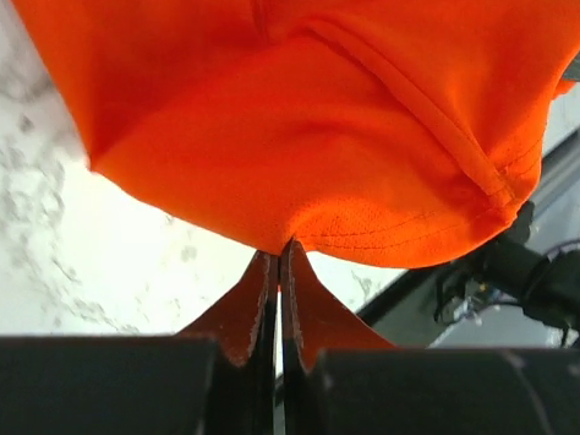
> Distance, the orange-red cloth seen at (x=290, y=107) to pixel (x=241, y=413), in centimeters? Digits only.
15.4
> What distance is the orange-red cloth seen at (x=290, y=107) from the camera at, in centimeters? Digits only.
19.2
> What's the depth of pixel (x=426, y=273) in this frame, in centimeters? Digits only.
53.3
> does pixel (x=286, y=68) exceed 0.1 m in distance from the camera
Yep.
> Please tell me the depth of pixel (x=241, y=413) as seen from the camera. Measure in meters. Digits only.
0.052
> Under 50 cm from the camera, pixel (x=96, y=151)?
Yep.
